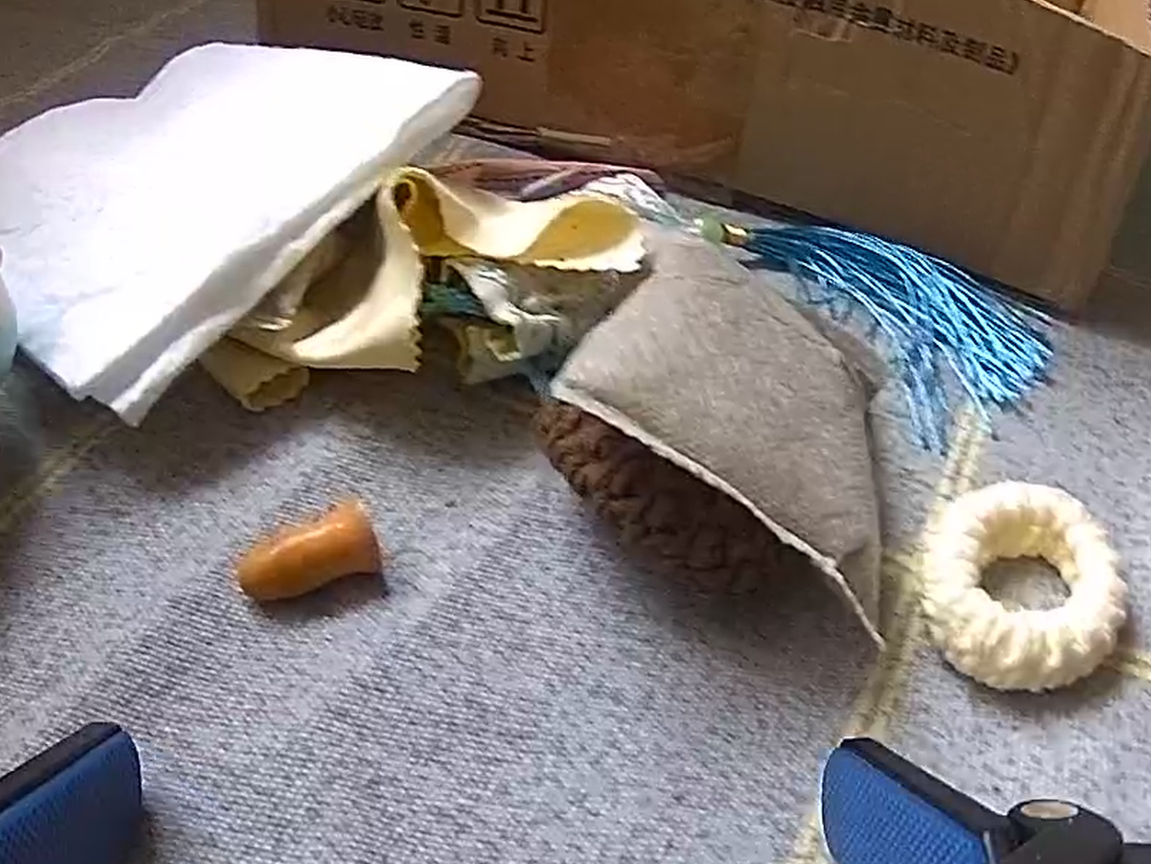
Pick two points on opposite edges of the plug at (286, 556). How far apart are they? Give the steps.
Physical span ≈ 2.5 cm
Edges: (234, 566), (379, 540)
Apparent span = √((379 − 234)² + (566 − 540)²) = 147 px
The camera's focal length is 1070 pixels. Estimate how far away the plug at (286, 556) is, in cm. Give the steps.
Depth = focal length × physical span ÷ apparent span = 1070 × 2.5 ÷ 147 = 18.2 cm
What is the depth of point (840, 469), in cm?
17.4
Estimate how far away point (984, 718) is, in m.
0.168
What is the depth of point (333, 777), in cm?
15.6
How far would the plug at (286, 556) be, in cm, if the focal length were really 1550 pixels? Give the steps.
Depth = focal length × physical span ÷ apparent span = 1550 × 2.5 ÷ 147 = 26.4 cm
